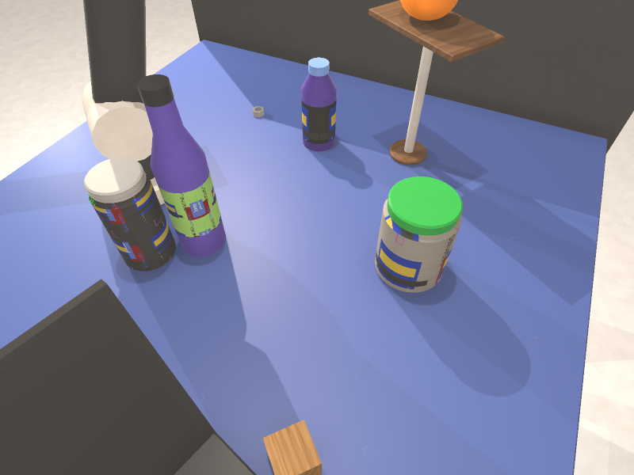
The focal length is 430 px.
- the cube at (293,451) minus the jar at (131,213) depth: -0.09 m
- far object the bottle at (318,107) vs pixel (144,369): the bottle at (318,107)
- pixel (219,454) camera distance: 0.40 m
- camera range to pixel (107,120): 0.51 m
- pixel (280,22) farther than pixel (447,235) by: 0.40 m
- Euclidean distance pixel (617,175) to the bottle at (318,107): 2.03 m
